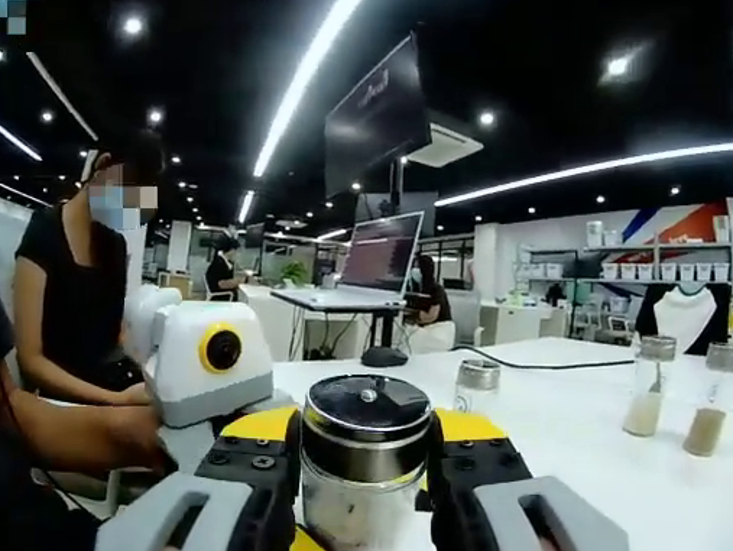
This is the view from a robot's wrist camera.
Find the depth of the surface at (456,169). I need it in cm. 447.3cm
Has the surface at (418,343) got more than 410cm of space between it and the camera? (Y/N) N
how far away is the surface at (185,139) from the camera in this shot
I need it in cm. 374.0cm
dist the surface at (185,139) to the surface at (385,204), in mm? 3736mm
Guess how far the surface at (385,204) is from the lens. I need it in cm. 197.8cm
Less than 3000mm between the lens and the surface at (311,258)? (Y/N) N
